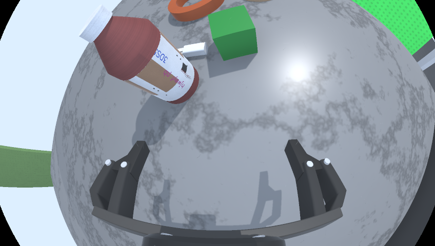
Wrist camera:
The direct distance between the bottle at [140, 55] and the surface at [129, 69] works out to 1.5 cm.
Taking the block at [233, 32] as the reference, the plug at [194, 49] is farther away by 5.1 cm.
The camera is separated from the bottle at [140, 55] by 9.5 cm.
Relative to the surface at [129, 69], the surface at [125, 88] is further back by 14.0 cm.
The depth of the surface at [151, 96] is 21.2 cm.
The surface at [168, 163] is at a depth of 18.5 cm.
